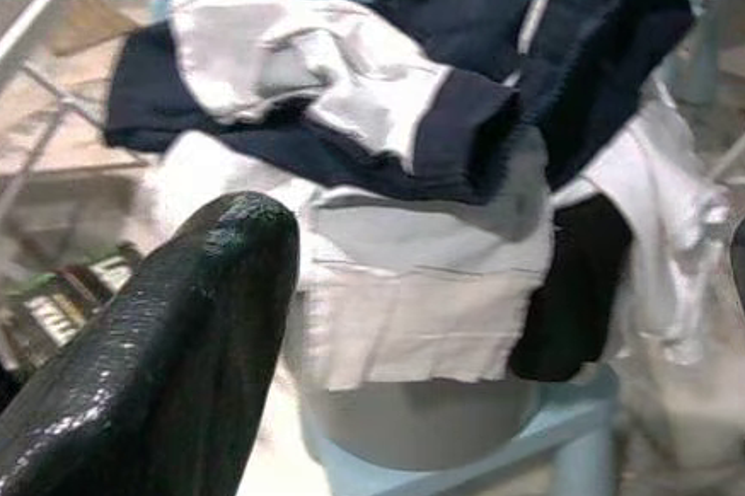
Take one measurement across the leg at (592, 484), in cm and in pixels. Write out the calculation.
Physical size ≈ 6.8 cm
Opposite edges: (554, 484), (614, 484)
Size in pixels = 614 - 554 = 60 px
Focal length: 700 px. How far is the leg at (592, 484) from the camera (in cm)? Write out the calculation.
Distance = focal length · physical size / size in pixels = 700 · 6.8 / 60 = 79.3 cm
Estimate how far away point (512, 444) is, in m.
0.67
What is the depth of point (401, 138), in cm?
35.4
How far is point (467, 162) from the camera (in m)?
0.33
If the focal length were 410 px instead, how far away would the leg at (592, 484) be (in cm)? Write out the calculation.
Distance = focal length · physical size / size in pixels = 410 · 6.8 / 60 = 46.5 cm
